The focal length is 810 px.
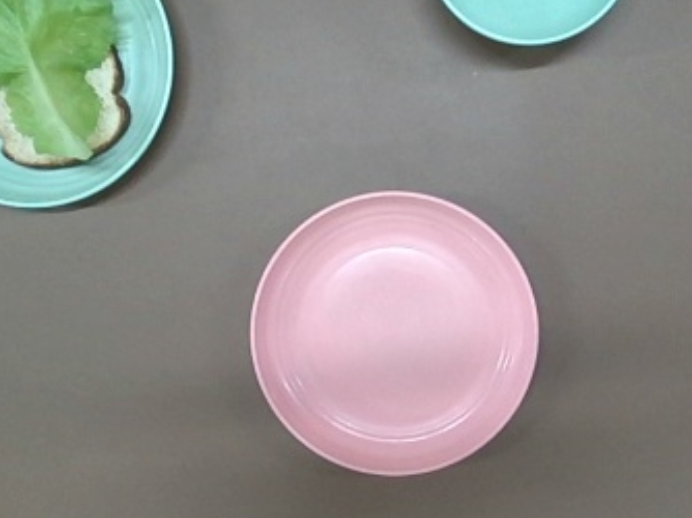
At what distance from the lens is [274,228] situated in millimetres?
577

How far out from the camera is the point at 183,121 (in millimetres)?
577

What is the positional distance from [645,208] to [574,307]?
0.086m

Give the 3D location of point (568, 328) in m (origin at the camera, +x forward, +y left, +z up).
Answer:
(0.565, -0.159, -0.050)

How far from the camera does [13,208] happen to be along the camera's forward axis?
589mm

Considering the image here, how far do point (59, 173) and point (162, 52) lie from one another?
11.2 cm

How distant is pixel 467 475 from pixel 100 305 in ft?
0.962

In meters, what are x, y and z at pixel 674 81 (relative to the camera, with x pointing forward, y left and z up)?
(0.547, -0.228, 0.123)

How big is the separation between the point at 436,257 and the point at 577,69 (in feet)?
0.536

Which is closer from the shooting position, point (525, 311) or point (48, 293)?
point (525, 311)

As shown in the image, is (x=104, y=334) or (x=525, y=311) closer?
(x=525, y=311)

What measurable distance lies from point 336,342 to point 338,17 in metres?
0.228

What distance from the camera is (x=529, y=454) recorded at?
57.3cm

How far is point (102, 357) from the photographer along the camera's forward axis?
1.944ft

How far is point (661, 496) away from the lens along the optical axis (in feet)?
1.859

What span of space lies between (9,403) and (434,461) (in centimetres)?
31.4

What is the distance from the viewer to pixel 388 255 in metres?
0.568

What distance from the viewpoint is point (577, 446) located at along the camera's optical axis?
569 millimetres

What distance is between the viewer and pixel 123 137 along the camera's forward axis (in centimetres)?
57.2

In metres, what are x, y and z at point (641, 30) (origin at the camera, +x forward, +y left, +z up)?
(0.547, -0.204, 0.158)
